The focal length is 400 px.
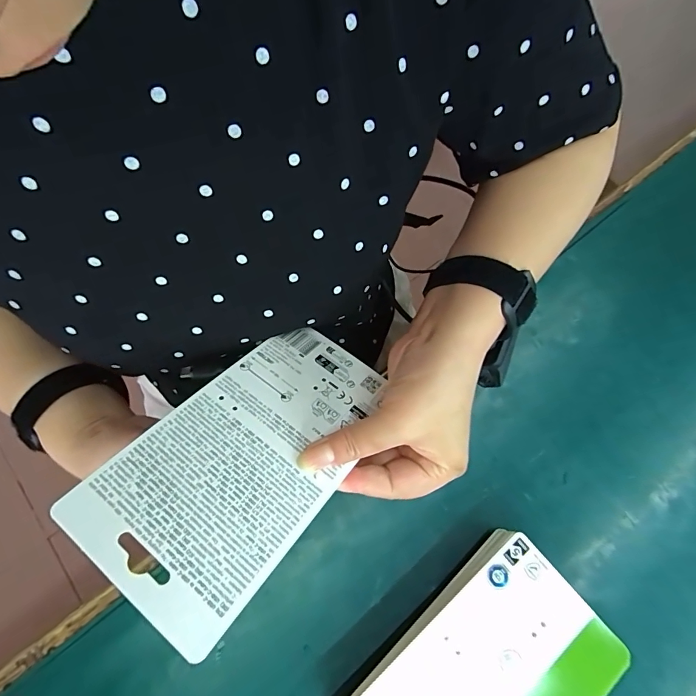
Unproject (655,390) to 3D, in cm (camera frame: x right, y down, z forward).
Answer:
(26.5, 3.7, 34.1)

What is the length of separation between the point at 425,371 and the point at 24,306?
22.8 centimetres

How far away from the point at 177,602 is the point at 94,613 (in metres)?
0.174

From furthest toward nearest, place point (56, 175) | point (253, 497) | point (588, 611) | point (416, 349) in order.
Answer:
point (588, 611) > point (416, 349) > point (253, 497) > point (56, 175)

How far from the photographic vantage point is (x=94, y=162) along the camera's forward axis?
170mm

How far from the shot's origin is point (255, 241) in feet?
0.698

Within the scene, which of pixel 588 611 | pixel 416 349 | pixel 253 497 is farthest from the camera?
pixel 588 611

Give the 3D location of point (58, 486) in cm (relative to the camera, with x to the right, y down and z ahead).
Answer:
(-75.2, 36.1, 104.5)

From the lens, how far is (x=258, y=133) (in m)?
0.179

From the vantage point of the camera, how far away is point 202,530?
7.71 inches

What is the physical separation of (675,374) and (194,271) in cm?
40.4

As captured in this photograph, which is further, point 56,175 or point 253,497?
point 253,497

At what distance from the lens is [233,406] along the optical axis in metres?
0.239

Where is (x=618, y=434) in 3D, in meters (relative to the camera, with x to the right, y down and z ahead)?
(0.223, 0.072, 0.325)

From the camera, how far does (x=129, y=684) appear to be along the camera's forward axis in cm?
27.6

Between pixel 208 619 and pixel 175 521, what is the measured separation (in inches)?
1.82

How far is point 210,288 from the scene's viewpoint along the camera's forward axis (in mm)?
228

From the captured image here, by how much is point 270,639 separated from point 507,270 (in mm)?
300

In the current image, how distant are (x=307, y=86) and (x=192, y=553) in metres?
0.219

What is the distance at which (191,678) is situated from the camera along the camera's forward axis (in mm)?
276

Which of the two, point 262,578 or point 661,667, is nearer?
point 262,578

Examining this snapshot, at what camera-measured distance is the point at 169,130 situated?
167 mm
